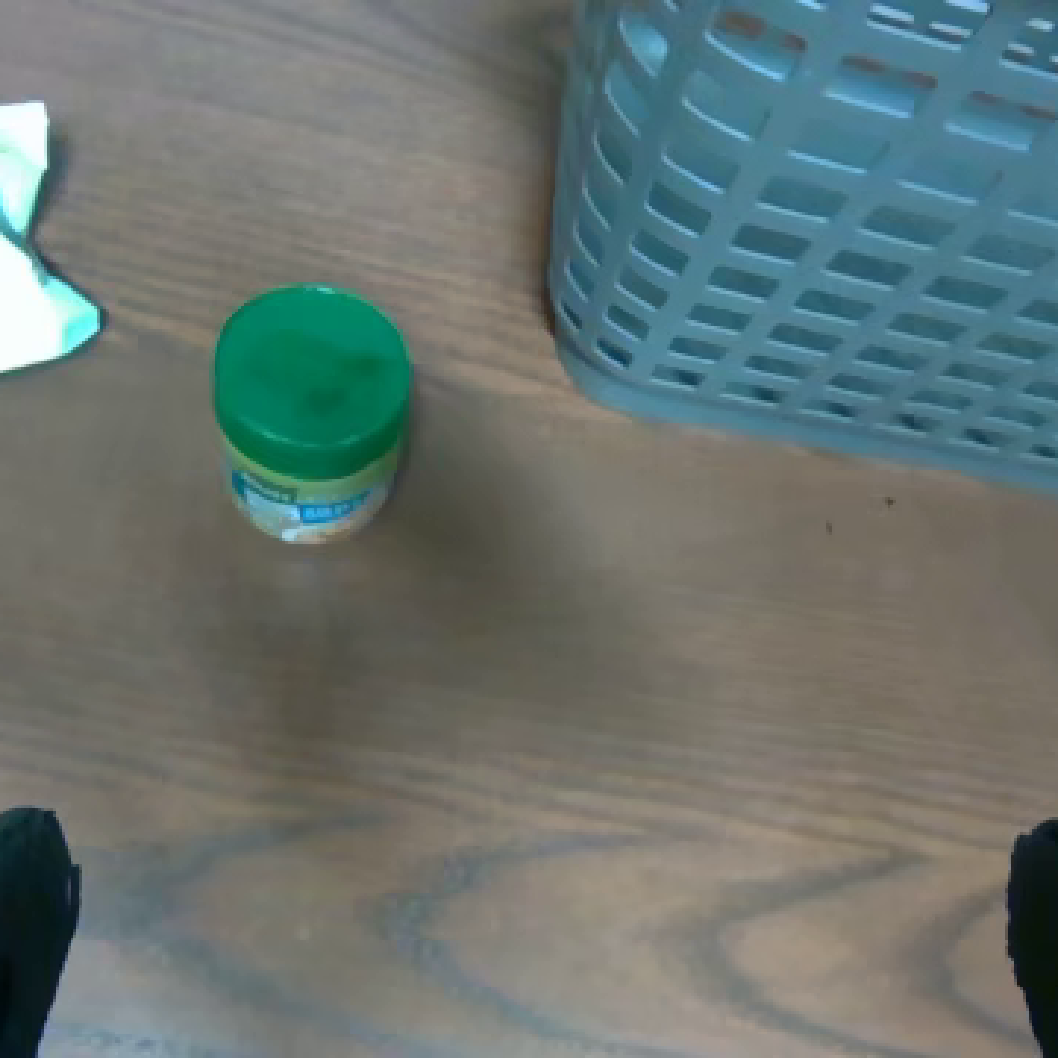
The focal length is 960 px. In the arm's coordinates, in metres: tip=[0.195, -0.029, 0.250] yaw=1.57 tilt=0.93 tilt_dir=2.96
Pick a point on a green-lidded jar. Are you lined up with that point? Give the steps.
Green-lidded jar: at (312, 371)
Going straight down, the gripper lands at: (352, 953)
Offset right in the image ≈ -0.036 m
Offset up in the image ≈ 0.176 m
Image right, in the arm's axes = (cos(yaw), sin(yaw)) = (cos(1.57), sin(1.57)) = (0.001, 1.000)
Image up, in the arm's axes = (-sin(yaw), cos(yaw)) = (-1.000, 0.001)
Move = offset right × image right + offset up × image up = -0.036 × (0.001, 1.000) + 0.176 × (-1.000, 0.001) = (-0.176, -0.036) m
Target = tip + move = (0.195, -0.029) + (-0.176, -0.036) = (0.019, -0.065) m
Length of the move = √((-0.176)² + (-0.036)²) = 0.180 m
Lined up (within 0.02 m)? 0.180 ≥ 0.02, so no
